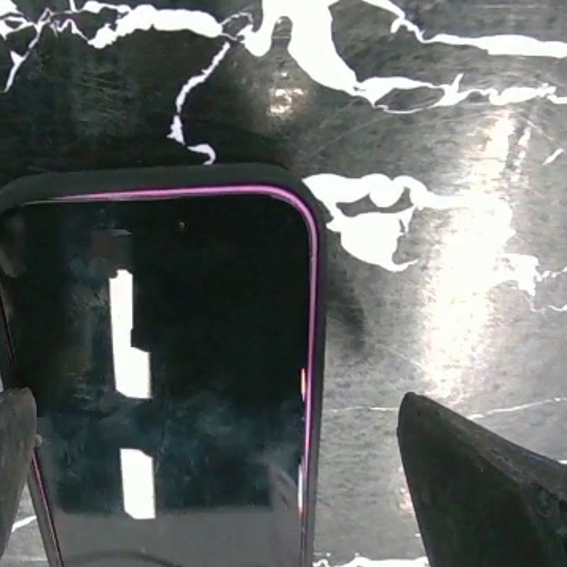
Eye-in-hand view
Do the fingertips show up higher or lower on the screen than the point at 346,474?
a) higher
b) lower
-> a) higher
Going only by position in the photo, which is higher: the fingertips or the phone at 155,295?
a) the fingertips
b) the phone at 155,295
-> b) the phone at 155,295
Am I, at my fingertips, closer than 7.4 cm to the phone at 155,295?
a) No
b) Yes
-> b) Yes
